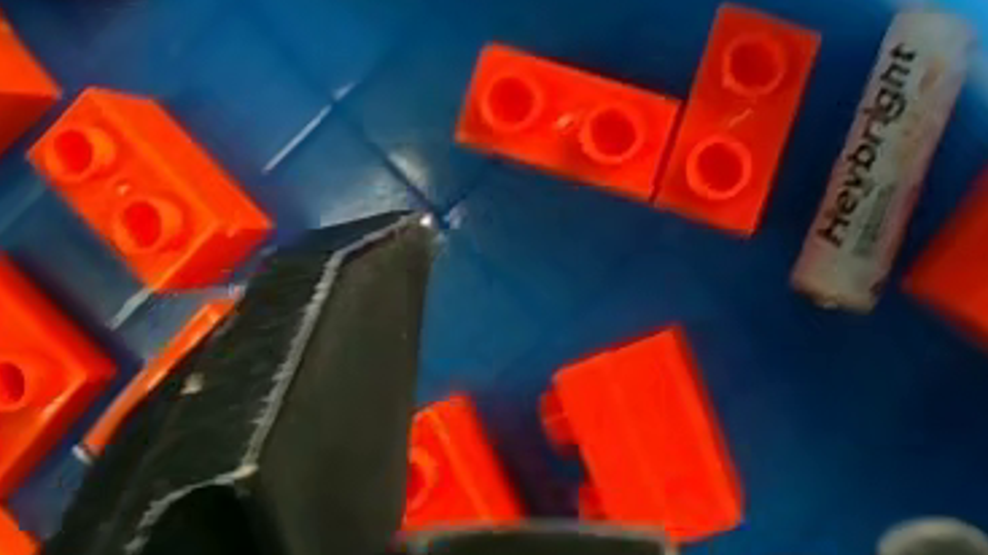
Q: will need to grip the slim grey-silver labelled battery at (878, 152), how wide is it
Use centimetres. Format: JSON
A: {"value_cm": 1.3}
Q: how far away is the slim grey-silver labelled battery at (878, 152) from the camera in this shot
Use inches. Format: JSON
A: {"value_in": 6.3}
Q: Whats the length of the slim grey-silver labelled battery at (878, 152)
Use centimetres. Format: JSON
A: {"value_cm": 4.8}
